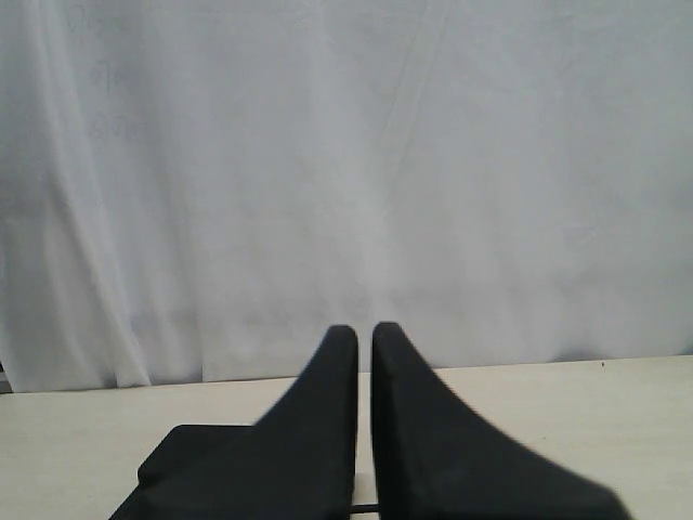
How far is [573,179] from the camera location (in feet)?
2.192

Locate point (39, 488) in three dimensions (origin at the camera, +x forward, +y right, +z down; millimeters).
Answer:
(640, -364, 298)

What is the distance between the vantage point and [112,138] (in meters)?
0.746

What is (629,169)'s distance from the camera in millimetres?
655

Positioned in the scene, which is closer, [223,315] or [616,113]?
[616,113]

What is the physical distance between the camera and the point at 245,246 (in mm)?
760

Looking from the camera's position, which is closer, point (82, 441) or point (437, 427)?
point (437, 427)

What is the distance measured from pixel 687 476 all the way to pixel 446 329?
319 mm

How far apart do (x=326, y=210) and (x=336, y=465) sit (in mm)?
666

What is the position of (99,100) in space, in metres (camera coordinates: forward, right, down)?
(0.732, -0.335, -0.187)

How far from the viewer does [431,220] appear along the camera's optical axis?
70.9cm

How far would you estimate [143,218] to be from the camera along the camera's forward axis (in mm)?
776

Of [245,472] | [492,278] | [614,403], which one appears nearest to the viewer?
[245,472]

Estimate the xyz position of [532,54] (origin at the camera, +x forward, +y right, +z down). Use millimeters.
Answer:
(635, 221, -216)

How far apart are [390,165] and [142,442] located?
19.19 inches

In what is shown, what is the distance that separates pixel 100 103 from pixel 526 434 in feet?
2.238

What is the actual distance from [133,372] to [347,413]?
2.820 ft

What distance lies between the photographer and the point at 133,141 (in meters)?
0.741

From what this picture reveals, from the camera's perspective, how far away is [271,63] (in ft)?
2.225

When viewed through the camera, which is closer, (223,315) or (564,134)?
(564,134)

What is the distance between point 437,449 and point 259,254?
27.81 inches

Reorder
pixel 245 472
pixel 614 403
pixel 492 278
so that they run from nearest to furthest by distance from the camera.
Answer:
pixel 245 472 < pixel 614 403 < pixel 492 278

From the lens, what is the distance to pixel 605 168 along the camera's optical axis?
0.659 metres
